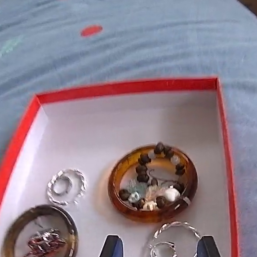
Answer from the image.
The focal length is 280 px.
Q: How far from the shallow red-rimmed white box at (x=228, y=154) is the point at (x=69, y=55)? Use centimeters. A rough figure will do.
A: 33
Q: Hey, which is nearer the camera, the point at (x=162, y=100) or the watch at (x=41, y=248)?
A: watch at (x=41, y=248)
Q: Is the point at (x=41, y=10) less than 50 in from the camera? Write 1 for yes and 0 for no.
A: 1
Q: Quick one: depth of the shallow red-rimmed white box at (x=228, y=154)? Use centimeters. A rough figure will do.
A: 20
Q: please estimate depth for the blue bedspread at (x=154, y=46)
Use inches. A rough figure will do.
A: 16
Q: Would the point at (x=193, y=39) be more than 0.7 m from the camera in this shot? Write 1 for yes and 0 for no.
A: 0
